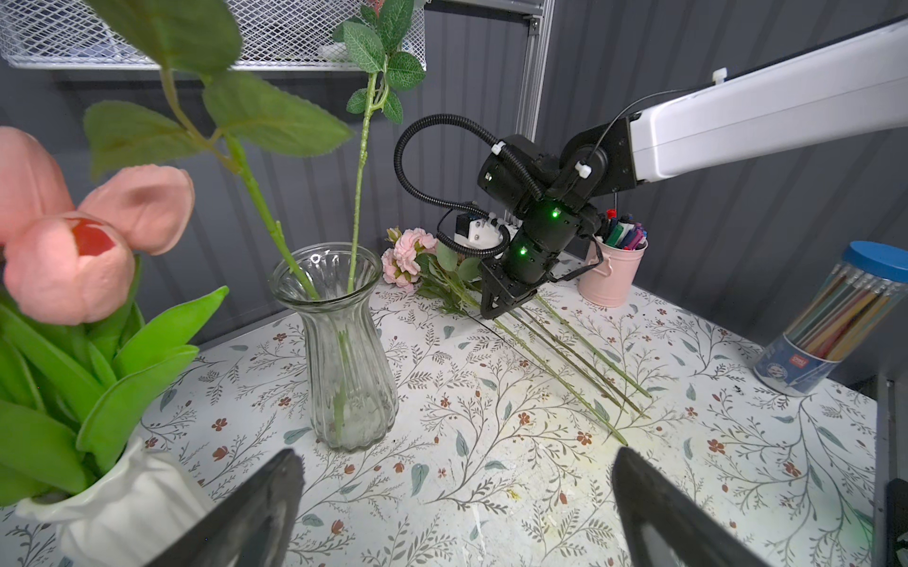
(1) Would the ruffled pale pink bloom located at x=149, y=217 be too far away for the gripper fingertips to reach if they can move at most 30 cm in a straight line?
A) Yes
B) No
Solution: B
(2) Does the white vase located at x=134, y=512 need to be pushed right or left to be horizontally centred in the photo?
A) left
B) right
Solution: B
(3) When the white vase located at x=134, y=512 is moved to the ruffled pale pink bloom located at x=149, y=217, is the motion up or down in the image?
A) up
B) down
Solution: A
